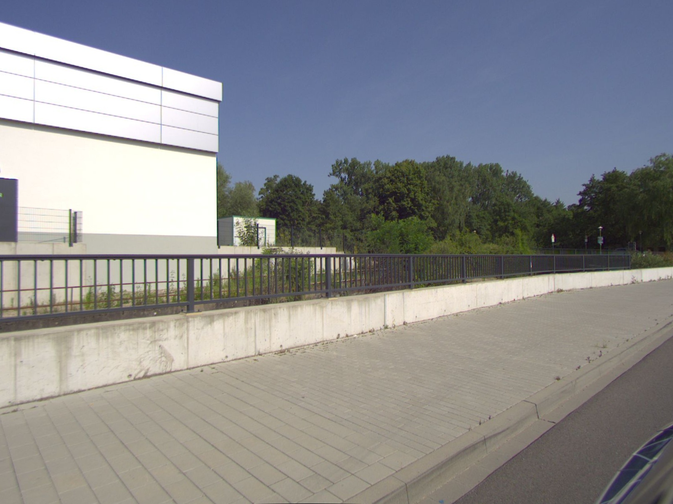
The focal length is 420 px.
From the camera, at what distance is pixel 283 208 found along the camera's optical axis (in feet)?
231

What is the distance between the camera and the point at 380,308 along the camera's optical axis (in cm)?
753

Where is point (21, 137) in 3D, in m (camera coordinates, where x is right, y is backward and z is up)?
(-10.49, -13.25, 3.68)

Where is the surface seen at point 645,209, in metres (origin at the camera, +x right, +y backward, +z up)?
(46.43, -65.97, 6.20)

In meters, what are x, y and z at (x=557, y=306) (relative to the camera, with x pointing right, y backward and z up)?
(5.46, -10.75, -1.30)

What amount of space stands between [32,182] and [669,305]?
19.2 m

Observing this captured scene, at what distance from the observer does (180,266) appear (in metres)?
16.8

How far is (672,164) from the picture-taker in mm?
62915

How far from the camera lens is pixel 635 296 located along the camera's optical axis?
1319 centimetres

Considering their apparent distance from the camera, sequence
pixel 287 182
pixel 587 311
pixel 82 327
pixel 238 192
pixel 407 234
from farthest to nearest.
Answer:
pixel 287 182 > pixel 238 192 > pixel 407 234 > pixel 82 327 > pixel 587 311

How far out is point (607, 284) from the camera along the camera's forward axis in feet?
59.4

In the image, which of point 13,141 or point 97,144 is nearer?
point 13,141

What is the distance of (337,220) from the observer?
70.6 m

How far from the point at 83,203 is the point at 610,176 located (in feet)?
269

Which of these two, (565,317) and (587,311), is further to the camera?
(587,311)

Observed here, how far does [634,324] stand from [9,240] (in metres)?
17.1

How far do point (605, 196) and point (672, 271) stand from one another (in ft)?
187

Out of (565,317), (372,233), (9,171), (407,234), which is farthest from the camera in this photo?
(407,234)

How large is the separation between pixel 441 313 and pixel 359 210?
71.5 m

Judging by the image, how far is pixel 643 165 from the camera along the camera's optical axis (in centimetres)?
6630

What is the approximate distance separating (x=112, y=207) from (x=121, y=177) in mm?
1152

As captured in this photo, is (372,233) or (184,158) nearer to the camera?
(184,158)

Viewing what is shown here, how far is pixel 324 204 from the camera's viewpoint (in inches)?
2864
